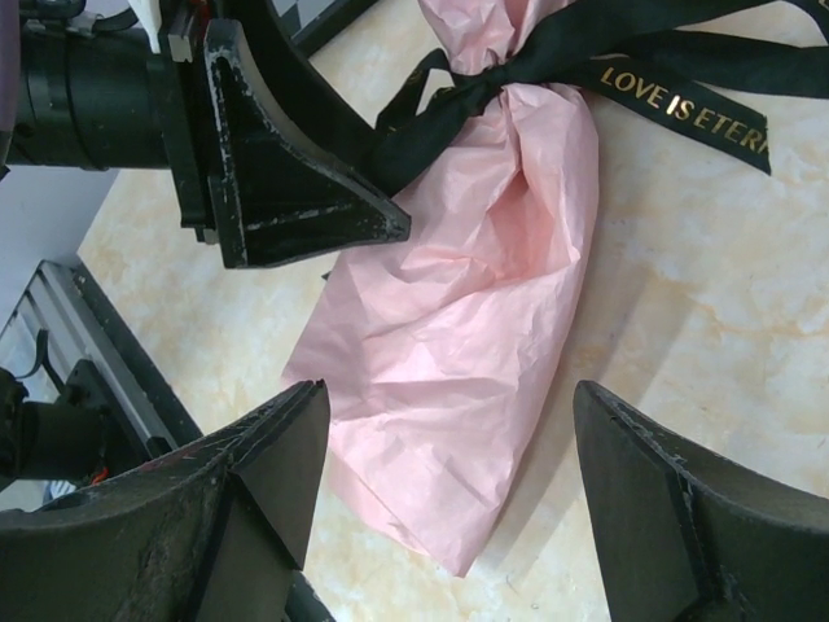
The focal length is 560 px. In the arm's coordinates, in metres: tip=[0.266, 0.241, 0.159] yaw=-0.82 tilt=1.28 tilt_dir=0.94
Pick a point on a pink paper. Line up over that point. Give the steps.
Pink paper: at (431, 342)
Going straight down, the gripper lands at: (610, 450)
Offset right in the picture ~ -0.065 m
Offset up in the picture ~ 0.049 m
Picture right, in the arm's axes = (cos(yaw), sin(yaw)) = (cos(-0.82), sin(-0.82)) = (0.682, -0.731)
Picture up, in the arm's axes = (-sin(yaw), cos(yaw)) = (0.731, 0.682)
Move = offset right * picture right + offset up * picture up = -0.065 * (0.682, -0.731) + 0.049 * (0.731, 0.682) = (-0.009, 0.081) m
Goal = tip + move = (0.266, 0.241) + (-0.009, 0.081) = (0.257, 0.322) m
Length of the move = sqrt((-0.009)**2 + 0.081**2) = 0.081 m
Lined up before moving (within 0.02 m)? 0.081 >= 0.02, so no
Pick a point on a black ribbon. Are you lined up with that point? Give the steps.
Black ribbon: at (608, 46)
Going straight down, the gripper lands at: (610, 450)
Offset right in the picture ~ 0.035 m
Offset up in the picture ~ 0.175 m
Picture right, in the arm's axes = (cos(yaw), sin(yaw)) = (cos(-0.82), sin(-0.82)) = (0.682, -0.731)
Picture up, in the arm's axes = (-sin(yaw), cos(yaw)) = (0.731, 0.682)
Move = offset right * picture right + offset up * picture up = 0.035 * (0.682, -0.731) + 0.175 * (0.731, 0.682) = (0.152, 0.094) m
Goal = tip + move = (0.266, 0.241) + (0.152, 0.094) = (0.418, 0.335) m
Length of the move = sqrt(0.152**2 + 0.094**2) = 0.179 m
Lined up (within 0.02 m)? 0.179 >= 0.02, so no
